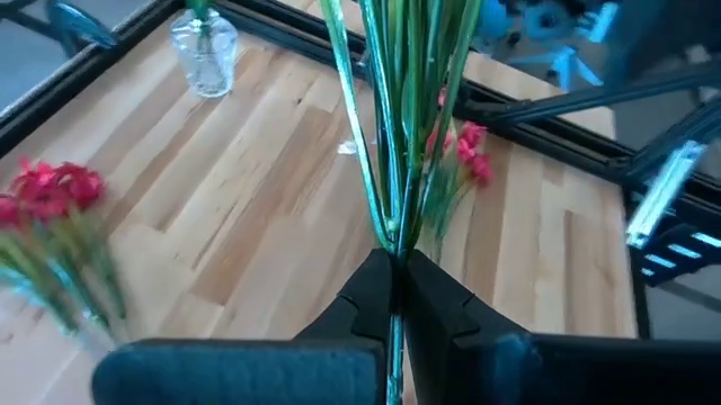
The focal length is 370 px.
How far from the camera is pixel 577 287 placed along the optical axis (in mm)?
450

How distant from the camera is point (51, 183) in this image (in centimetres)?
33.9

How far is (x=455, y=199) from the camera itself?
47.3 centimetres

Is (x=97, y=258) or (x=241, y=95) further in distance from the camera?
(x=241, y=95)

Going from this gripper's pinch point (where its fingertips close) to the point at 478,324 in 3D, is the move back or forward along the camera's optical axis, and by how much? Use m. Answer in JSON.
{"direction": "back", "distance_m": 0.046}

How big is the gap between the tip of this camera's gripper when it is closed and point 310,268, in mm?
288

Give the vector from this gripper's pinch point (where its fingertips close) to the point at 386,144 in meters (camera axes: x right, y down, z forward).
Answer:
(-0.003, -0.037, -0.003)

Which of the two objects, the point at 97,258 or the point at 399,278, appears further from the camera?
the point at 97,258

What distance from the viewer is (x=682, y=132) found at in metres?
0.475

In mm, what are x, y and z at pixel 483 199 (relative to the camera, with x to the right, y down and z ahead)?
(162, -8, 488)

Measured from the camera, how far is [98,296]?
1.072ft

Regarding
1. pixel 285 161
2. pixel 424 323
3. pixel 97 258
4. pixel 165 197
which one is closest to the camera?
pixel 424 323

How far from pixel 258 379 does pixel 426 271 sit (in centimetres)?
5.8

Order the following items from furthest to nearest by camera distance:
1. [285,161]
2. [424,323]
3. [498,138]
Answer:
[498,138]
[285,161]
[424,323]

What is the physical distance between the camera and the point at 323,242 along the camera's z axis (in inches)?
15.91

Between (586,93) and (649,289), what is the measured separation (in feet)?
0.895

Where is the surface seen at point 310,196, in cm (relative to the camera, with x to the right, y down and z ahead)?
(-6.2, -1.1, 43.0)

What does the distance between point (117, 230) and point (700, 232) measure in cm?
80.9

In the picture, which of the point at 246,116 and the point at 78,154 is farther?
the point at 246,116

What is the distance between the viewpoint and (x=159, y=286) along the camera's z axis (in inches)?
13.50

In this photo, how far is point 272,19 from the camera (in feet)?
1.830

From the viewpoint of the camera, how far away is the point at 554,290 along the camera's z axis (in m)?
0.440

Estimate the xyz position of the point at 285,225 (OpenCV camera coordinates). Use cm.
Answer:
(-8.5, 2.2, 40.4)

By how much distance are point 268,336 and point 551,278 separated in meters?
0.340

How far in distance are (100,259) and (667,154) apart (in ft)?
2.285

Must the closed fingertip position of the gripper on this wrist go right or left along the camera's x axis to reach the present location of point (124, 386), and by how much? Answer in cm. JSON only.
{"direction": "left", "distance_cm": 3.3}

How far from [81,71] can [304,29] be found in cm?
30.3
